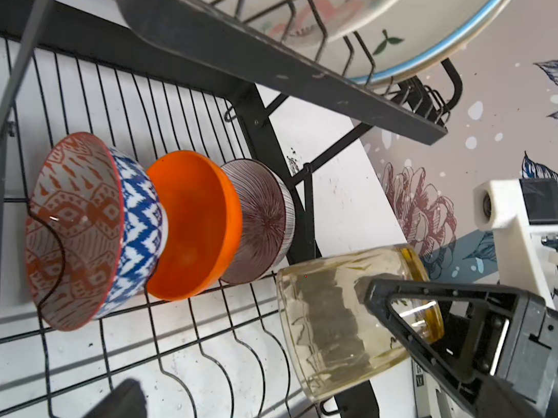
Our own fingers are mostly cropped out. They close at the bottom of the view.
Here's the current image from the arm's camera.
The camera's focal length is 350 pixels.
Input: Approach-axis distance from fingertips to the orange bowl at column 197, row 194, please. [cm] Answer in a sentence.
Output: The forward distance from the fingertips along the approach axis to the orange bowl at column 197, row 194 is 20.2cm.
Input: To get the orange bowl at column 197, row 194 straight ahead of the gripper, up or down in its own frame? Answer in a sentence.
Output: In gripper coordinates, pointing straight at the orange bowl at column 197, row 194 requires the gripper to move down.
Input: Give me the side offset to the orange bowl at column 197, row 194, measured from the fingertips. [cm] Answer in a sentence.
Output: The side offset from the fingertips to the orange bowl at column 197, row 194 works out to 9.2cm to the left.
